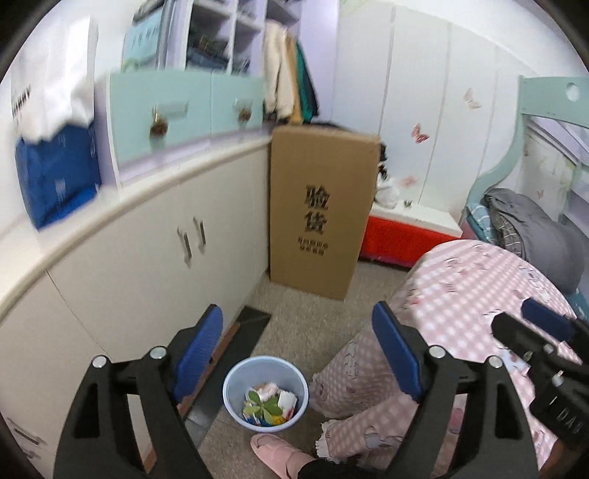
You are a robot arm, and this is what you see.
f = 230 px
Would you say the spot at [464, 131] or the spot at [242, 373] is farther from the camera?
(A) the spot at [464, 131]
(B) the spot at [242, 373]
(A) the spot at [464, 131]

Would you say the spot at [282, 248] or the spot at [235, 154] is farther from the camera?
(A) the spot at [235, 154]
(B) the spot at [282, 248]
(B) the spot at [282, 248]

Would you say the spot at [425, 163] or the spot at [112, 330] is farther from the camera?
(A) the spot at [425, 163]
(B) the spot at [112, 330]
(A) the spot at [425, 163]

Please compute the straight-line distance between the spot at [112, 330] and the spot at [242, 373].
(A) 793 mm
(B) 423 mm
(B) 423 mm

Give me the depth of the spot at [342, 102].
(A) 859 mm
(B) 1256 mm
(C) 1836 mm
(B) 1256 mm

